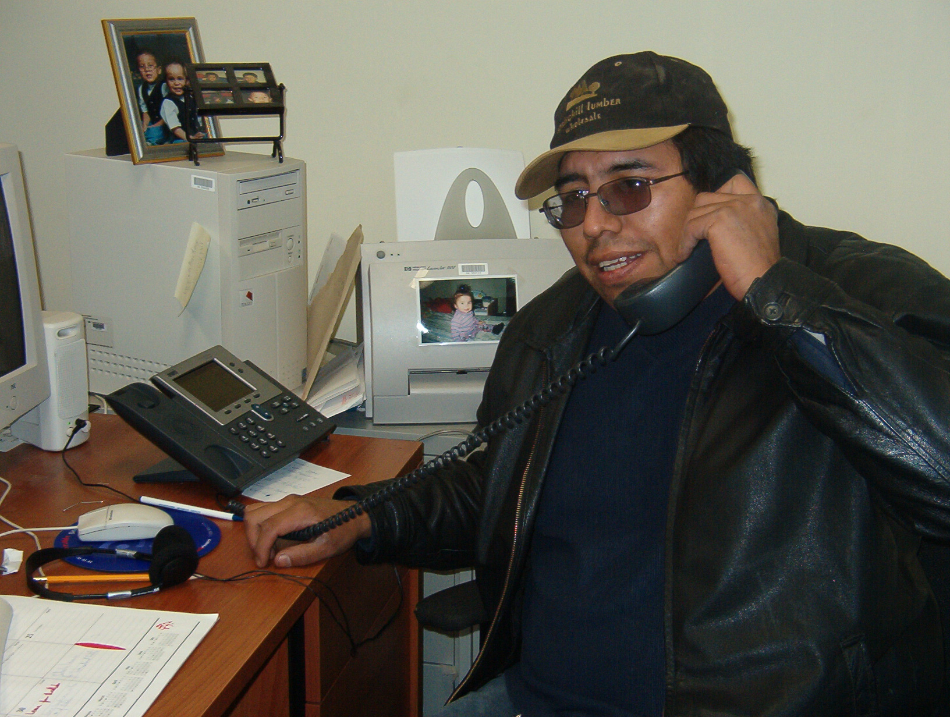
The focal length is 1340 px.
longest side of the ip desk phone (m) = 0.27
d(the beige desktop computer tower at (155, 254), the black headphones at (160, 569)) (m) = 0.65
the black headphones maximum length (m) = 0.18
the ip desk phone depth value (m) = 1.65
